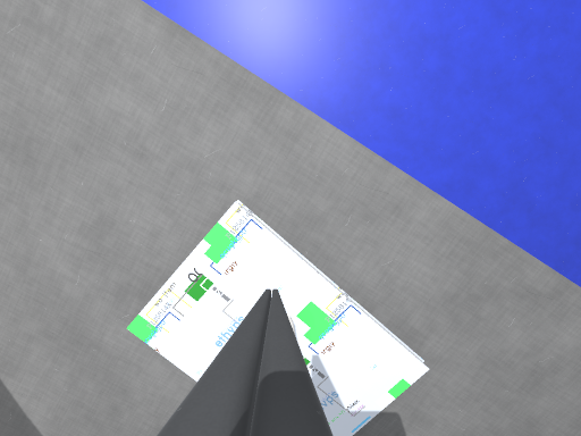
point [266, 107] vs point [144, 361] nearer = Point [266, 107]
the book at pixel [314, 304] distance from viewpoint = 254 mm
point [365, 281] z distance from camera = 260 mm
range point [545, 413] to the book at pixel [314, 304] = 261 mm
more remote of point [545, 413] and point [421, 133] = Point [421, 133]
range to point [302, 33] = 886 mm
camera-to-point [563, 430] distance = 285 mm
